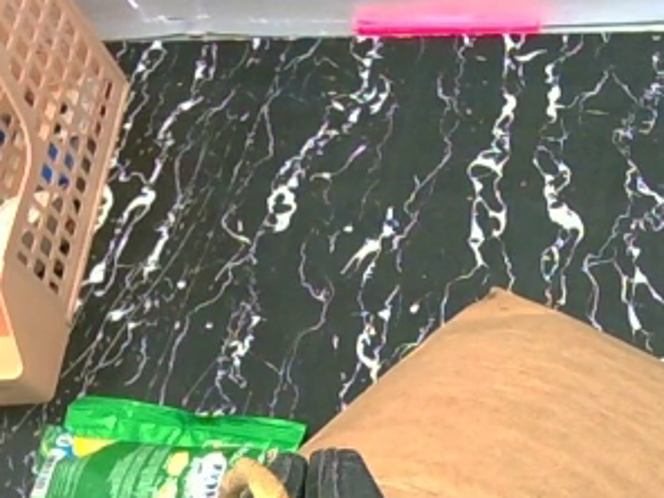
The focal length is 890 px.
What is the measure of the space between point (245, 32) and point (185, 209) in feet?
0.635

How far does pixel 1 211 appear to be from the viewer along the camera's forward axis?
2.364 feet

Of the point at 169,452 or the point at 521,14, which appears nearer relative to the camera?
the point at 169,452

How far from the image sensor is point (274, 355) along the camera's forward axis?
62.2cm

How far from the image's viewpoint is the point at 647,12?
68.9 centimetres

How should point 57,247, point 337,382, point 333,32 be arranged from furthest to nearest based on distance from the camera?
point 333,32, point 57,247, point 337,382

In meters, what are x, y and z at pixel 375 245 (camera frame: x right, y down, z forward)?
(0.032, -0.001, 0.649)

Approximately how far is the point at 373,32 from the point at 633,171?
0.267m

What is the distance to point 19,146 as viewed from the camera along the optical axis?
79.5 cm

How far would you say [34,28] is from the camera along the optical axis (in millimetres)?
707

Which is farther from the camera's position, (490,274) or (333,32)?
(333,32)

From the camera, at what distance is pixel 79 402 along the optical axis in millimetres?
638

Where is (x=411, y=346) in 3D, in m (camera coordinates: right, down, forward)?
(0.054, 0.067, 0.594)

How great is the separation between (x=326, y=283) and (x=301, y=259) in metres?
0.031

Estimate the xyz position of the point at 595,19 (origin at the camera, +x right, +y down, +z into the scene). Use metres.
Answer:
(0.205, -0.176, 0.705)

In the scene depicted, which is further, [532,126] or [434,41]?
[434,41]

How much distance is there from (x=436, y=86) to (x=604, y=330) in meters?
0.258

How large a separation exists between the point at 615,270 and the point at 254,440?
0.262 metres

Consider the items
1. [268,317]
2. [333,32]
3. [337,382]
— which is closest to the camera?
[337,382]

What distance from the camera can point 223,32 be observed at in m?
0.836

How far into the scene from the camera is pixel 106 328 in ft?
2.241

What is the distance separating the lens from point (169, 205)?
735mm

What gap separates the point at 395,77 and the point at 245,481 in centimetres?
63.6
